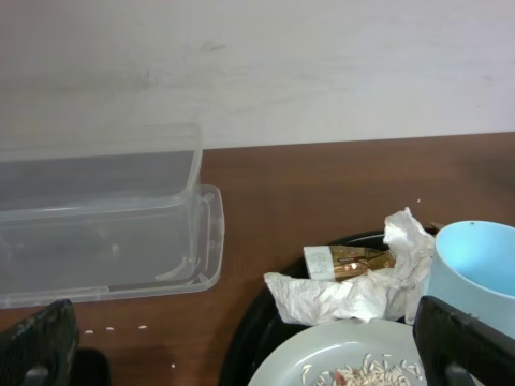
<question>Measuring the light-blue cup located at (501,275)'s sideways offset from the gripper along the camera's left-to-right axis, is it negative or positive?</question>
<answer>Positive.</answer>
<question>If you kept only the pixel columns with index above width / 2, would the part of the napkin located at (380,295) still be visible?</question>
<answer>Yes.</answer>
